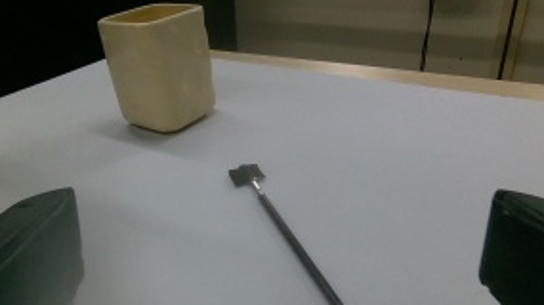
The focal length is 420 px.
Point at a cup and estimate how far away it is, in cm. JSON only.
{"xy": [157, 65], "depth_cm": 37.7}
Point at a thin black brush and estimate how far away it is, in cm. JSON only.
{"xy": [292, 237], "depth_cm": 26.2}
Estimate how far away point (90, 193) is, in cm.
34.2
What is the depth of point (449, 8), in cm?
132.9
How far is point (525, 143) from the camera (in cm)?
32.8
